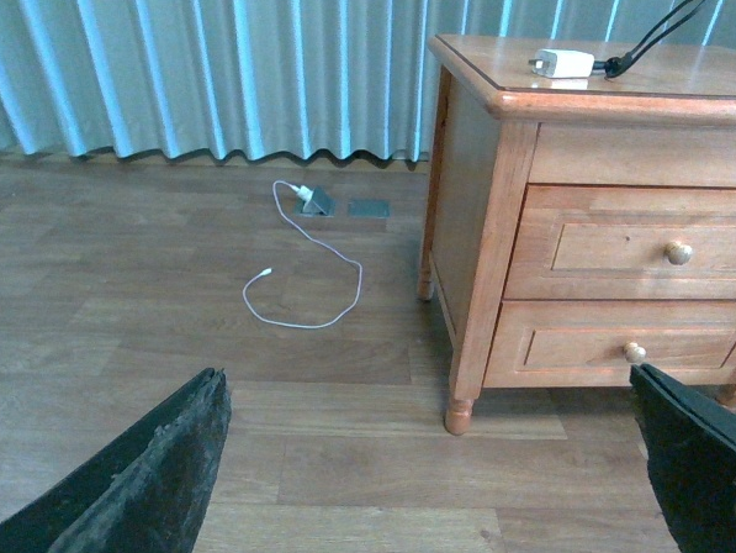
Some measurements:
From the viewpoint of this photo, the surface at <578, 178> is 51.3 centimetres away.
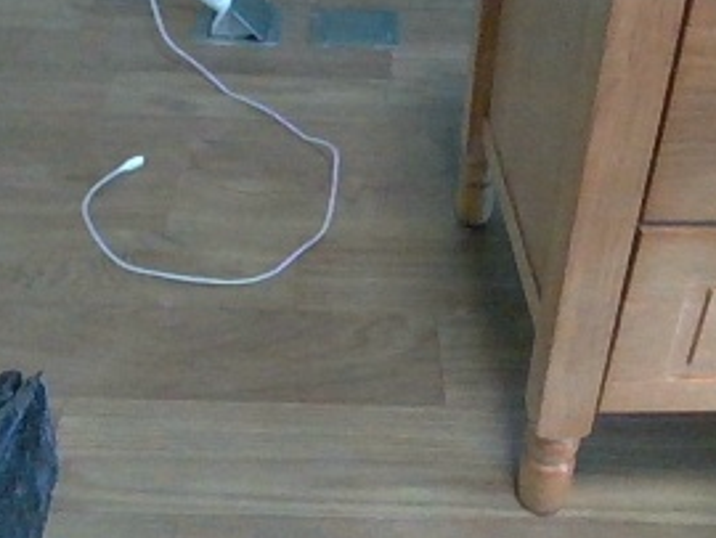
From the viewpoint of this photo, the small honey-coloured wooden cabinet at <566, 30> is 61.9 centimetres away.
